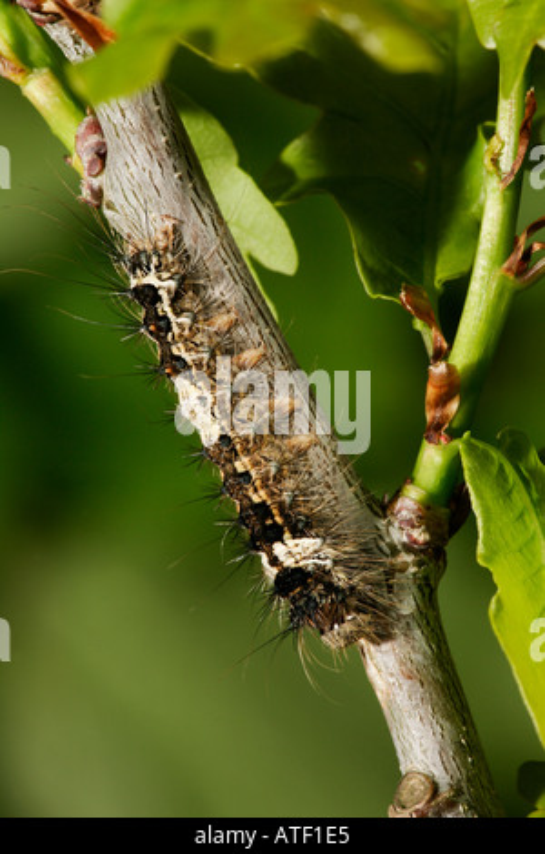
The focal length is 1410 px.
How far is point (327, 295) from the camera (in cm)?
14.5
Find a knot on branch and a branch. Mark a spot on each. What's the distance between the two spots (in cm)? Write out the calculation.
Knot on branch: pixel (424, 798), depth ≈ 10.2 cm
Branch: pixel (329, 491), depth ≈ 10.2 cm
Difference across the image ≈ 2.3 cm
Depth difference = 10.2 − 10.2 = 0.0 cm
Total distance = √(difference across the image² + depth difference²) = √(2.3² + 0.0²) = 2.3 cm
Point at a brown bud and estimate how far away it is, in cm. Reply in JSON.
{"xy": [440, 402], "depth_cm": 9.9}
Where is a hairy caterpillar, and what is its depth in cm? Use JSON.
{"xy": [258, 456], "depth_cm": 10.2}
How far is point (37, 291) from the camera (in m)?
0.148
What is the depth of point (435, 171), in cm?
10.9
